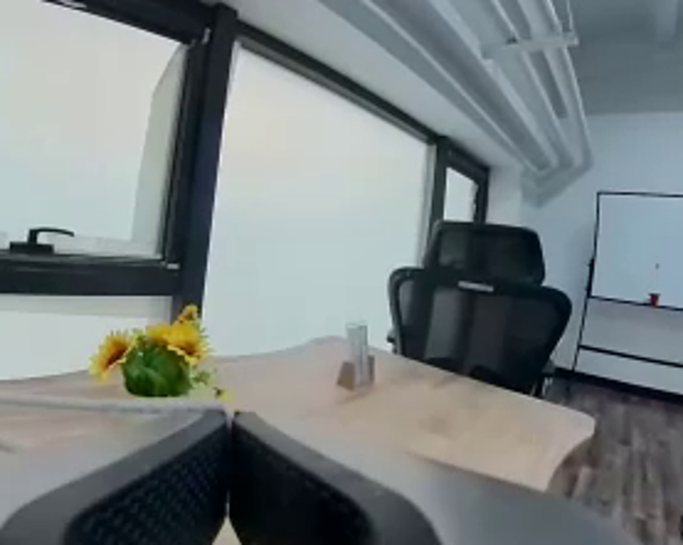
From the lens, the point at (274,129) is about 132.2 cm away.
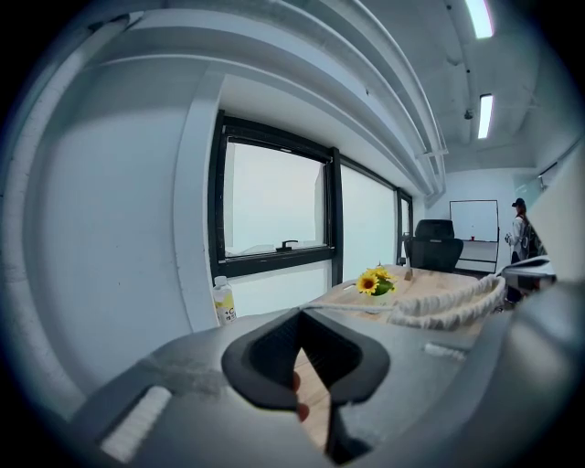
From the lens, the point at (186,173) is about 34.0 cm away.
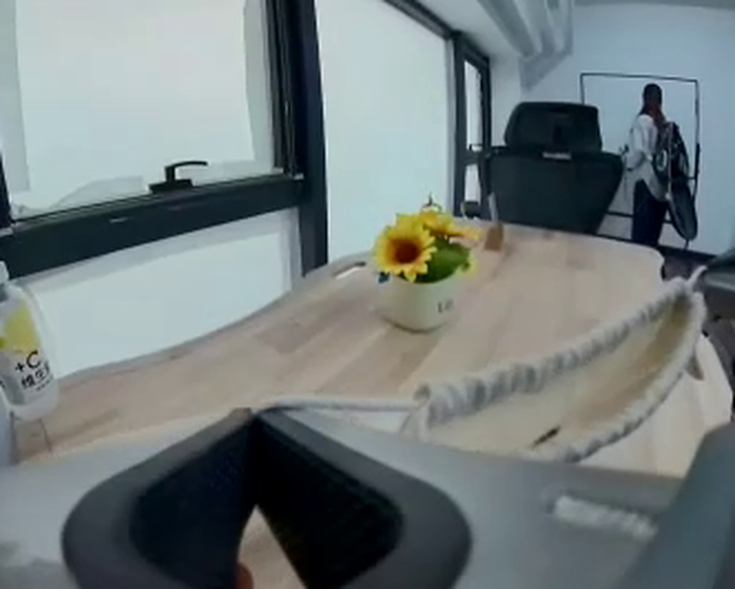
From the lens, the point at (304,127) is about 92.2 cm away.
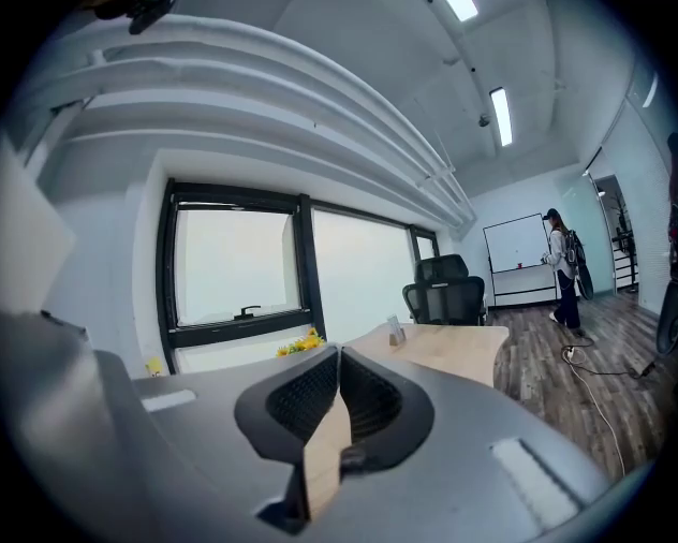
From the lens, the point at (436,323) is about 96.8 cm away.
